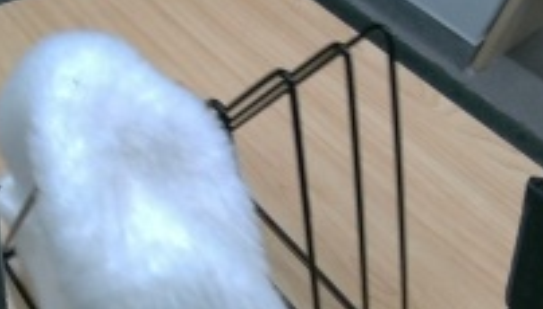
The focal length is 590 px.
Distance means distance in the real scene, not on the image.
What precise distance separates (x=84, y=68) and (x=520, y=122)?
1469 millimetres

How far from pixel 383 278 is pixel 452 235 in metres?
0.068

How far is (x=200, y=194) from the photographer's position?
0.178 m

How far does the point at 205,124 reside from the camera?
0.183 metres

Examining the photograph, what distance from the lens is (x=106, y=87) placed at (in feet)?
0.509

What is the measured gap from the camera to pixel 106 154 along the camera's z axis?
0.483 ft

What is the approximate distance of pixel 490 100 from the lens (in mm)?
1503

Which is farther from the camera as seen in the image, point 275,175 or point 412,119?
point 412,119

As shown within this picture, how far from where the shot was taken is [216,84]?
0.471 meters

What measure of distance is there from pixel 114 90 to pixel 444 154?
359 millimetres

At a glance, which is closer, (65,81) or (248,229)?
(65,81)

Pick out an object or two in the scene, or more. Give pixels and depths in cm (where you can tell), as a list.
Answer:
- black wire rack [337,232]
- white knitted hat [157,245]: 14.8 cm

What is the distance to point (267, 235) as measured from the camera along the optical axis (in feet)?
1.260

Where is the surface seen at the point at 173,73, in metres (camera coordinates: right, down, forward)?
(-0.080, -0.065, 0.470)

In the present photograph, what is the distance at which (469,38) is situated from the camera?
153.5 cm

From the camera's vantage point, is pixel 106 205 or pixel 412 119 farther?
pixel 412 119

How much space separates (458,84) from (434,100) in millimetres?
1070

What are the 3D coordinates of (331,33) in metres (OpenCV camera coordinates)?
(0.054, -0.111, 0.547)
